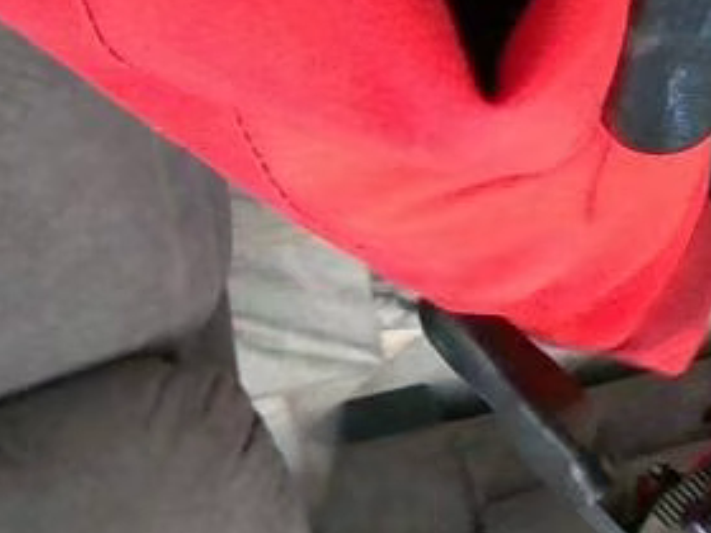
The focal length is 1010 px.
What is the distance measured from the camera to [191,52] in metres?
0.070

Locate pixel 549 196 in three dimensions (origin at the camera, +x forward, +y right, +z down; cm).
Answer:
(10.0, 2.0, -0.7)

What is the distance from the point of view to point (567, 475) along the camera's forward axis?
0.768ft

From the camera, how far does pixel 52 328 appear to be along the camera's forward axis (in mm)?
604

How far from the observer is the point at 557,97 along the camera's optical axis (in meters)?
0.066

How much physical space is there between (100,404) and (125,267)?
0.298 feet

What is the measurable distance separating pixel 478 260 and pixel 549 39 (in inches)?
2.12

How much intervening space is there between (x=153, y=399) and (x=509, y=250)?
1.790 ft

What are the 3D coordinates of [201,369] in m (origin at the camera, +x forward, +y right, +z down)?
(0.652, -0.090, 0.061)

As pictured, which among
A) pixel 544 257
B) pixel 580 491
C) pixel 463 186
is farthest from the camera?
pixel 580 491

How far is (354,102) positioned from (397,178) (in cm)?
2.3

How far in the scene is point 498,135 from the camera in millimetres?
67

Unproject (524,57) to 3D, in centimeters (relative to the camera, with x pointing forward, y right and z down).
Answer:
(6.4, 1.1, -1.4)

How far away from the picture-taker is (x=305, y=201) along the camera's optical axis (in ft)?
0.327

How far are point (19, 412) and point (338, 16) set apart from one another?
612 mm

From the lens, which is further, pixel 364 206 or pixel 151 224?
pixel 151 224

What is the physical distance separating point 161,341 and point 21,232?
5.57 inches

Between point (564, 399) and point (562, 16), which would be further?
point (564, 399)

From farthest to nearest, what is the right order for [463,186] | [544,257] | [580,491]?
[580,491], [544,257], [463,186]

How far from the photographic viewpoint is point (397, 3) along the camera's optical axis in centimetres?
6.1

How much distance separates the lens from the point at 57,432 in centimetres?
62.7

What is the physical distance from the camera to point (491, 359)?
0.779ft
